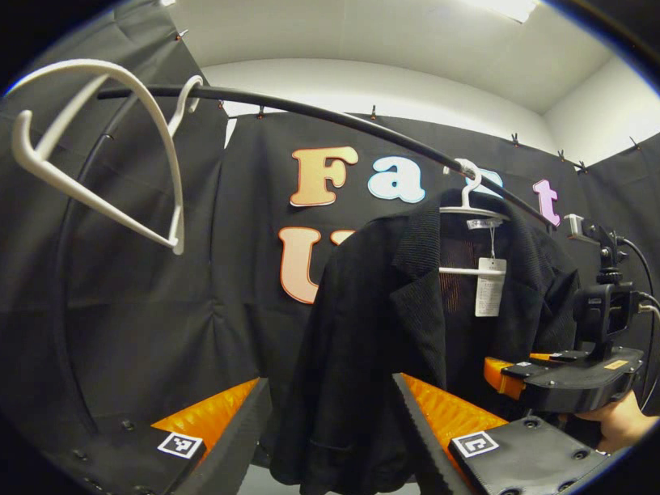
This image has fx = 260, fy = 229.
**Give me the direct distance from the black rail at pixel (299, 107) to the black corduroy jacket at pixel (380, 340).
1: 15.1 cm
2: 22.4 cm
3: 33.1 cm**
3

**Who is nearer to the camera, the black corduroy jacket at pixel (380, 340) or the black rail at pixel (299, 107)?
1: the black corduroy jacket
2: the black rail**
2

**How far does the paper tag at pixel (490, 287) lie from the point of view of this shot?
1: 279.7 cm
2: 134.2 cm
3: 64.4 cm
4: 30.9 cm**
4

